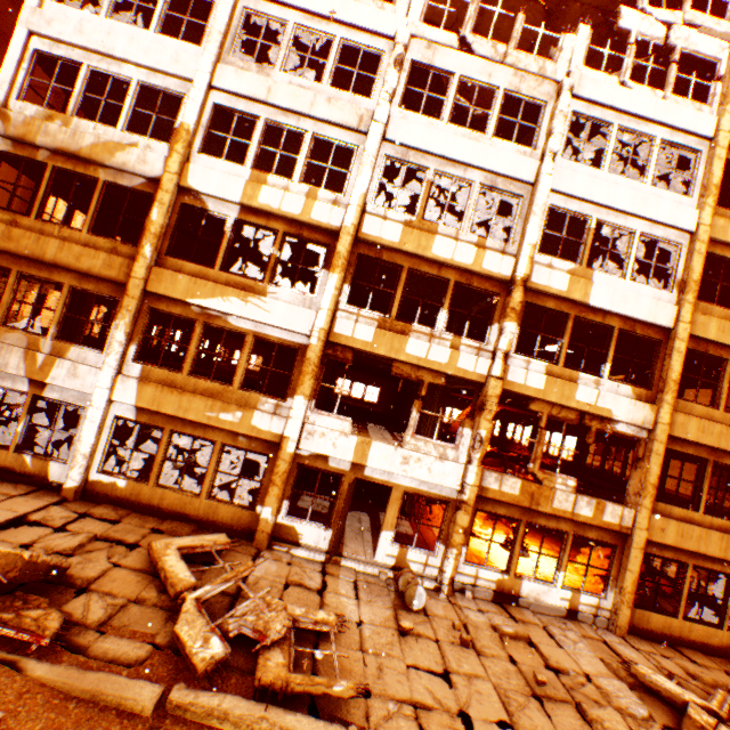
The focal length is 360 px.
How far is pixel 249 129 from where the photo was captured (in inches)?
476

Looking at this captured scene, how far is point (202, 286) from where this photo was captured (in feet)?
32.3

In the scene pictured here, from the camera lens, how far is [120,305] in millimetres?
9797

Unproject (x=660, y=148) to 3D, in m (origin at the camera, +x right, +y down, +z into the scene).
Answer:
(9.87, -7.21, 12.17)

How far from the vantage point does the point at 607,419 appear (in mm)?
10484

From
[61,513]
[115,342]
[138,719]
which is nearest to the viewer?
[138,719]

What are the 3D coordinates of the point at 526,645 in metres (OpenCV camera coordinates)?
(3.66, 6.35, 8.28)

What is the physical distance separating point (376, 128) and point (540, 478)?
10.8m

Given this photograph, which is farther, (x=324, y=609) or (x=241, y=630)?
(x=324, y=609)

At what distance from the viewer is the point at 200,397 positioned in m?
9.66

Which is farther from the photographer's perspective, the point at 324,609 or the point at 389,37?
the point at 389,37

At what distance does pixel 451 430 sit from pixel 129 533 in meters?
24.9

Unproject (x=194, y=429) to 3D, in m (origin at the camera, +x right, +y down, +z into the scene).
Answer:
(-4.55, 1.72, 9.74)

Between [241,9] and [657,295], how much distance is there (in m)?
14.7

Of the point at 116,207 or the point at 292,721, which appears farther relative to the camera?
the point at 116,207

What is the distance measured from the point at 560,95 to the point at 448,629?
47.5ft

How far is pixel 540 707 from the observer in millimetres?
6375

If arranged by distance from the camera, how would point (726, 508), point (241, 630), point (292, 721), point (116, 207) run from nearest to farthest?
point (292, 721) < point (241, 630) < point (116, 207) < point (726, 508)

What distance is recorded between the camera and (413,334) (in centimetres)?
1026

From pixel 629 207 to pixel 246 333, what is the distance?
1166 centimetres

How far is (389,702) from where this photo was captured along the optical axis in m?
5.70

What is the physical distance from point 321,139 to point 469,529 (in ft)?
38.6

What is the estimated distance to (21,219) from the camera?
32.0ft
